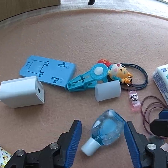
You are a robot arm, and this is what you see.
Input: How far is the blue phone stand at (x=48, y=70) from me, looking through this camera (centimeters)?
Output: 13.1 cm
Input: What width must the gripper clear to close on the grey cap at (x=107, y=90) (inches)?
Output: 0.7 in
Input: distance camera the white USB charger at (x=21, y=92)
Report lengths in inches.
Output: 3.6 in
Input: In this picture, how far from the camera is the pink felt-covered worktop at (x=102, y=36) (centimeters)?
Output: 18.1 cm
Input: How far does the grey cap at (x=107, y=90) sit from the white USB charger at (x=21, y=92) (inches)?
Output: 3.4 in
